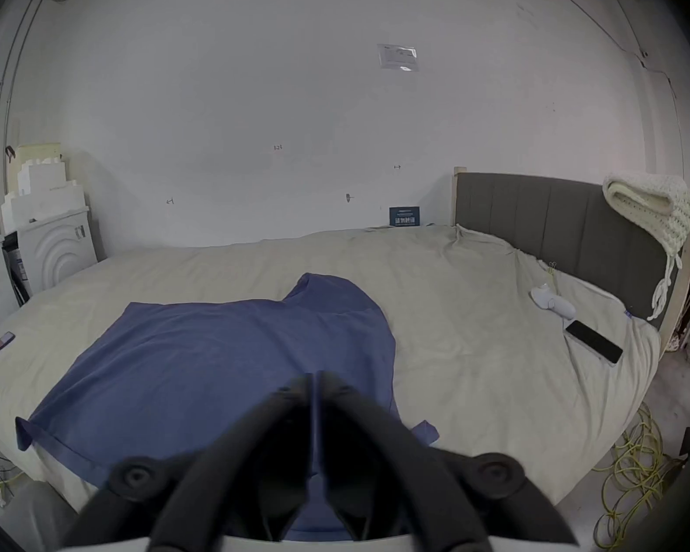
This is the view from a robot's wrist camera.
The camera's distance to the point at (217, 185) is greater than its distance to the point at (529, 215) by 41 cm.
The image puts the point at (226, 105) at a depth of 96 cm.
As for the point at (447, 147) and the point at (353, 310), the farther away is the point at (447, 147).
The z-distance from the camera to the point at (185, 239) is 118 cm.
